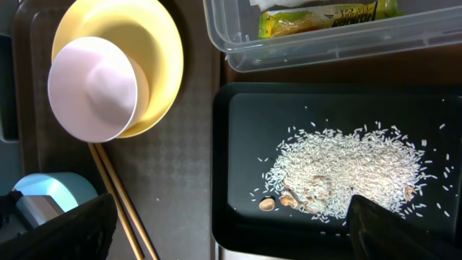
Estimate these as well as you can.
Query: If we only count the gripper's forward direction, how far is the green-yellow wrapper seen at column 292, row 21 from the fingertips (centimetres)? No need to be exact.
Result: 19 cm forward.
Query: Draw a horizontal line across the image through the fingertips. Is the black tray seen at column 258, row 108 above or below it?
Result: In the image, the black tray seen at column 258, row 108 is above the fingertips.
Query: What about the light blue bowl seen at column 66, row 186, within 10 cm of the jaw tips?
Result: No
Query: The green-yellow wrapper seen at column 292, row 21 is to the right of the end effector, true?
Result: Yes
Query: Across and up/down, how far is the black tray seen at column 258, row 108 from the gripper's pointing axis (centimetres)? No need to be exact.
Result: In the gripper's frame, pointing the fingers straight at the black tray seen at column 258, row 108 calls for a shift of 3 cm to the right and 2 cm down.
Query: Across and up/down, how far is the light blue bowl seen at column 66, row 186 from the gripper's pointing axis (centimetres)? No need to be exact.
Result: In the tool frame, pointing the fingers straight at the light blue bowl seen at column 66, row 186 calls for a shift of 20 cm to the left and 11 cm down.
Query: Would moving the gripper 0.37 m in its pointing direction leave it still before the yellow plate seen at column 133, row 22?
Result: No
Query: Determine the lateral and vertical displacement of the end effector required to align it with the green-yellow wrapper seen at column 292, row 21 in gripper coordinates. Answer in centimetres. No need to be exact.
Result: Go 6 cm to the right and 7 cm up.
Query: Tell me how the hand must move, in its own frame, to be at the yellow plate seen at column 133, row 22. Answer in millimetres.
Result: In the gripper's own frame, the offset from the fingertips to the yellow plate seen at column 133, row 22 is 122 mm to the left, 71 mm up and 251 mm forward.
